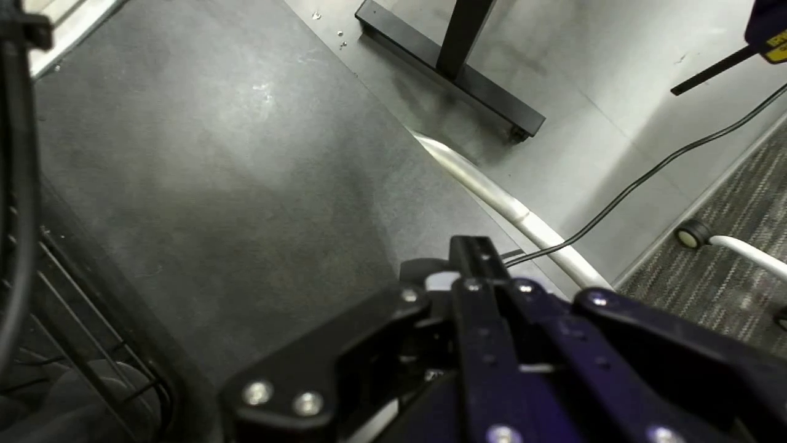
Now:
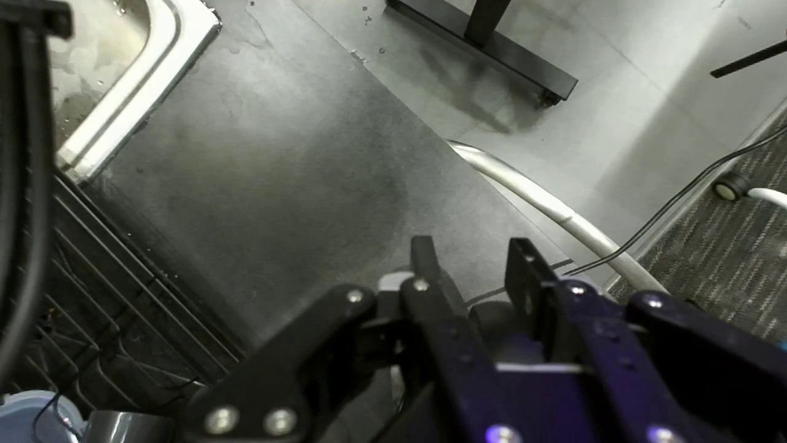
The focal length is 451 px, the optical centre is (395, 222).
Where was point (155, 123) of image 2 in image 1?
[64, 67]
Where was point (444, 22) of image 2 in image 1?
[416, 51]
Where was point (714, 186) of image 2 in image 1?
[676, 233]
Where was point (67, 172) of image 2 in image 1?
out of view
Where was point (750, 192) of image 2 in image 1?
[711, 239]
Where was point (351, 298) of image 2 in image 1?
on the gripper
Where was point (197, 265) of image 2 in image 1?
[93, 231]
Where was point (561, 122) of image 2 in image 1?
[528, 158]
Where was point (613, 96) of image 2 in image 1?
[579, 138]
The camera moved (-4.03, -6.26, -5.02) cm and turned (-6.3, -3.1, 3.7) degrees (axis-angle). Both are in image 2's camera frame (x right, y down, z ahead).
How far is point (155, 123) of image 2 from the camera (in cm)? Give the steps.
In image 1: (64, 67)
Lens distortion: small
With the camera's turn undone = (64, 67) rotated by (6.3, 3.1, -3.7) degrees = (77, 38)
Parallax in y = 38 - 123 = -85 px
Pixels from centre = 38 - 222 = -184 px
Depth = (focal length * move down - pixels from centre * move ahead) / parallax = (451 * (-6.26) - (-184) * (-5.02)) / (-85) = (-2823.26 - 923.68) / (-85) = -3746.94 / (-85) = 44.1 cm
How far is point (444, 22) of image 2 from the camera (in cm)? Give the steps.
In image 1: (416, 51)
Lens distortion: small
With the camera's turn undone = (416, 51) rotated by (6.3, 3.1, -3.7) degrees = (429, -11)
Parallax in y = -11 - 22 = -33 px
Pixels from centre = -11 - 222 = -233 px
Depth = (focal length * move down - pixels from centre * move ahead) / parallax = (451 * (-6.26) - (-233) * (-5.02)) / (-33) = (-2823.26 - 1169.66) / (-33) = -3992.92 / (-33) = 121.0 cm
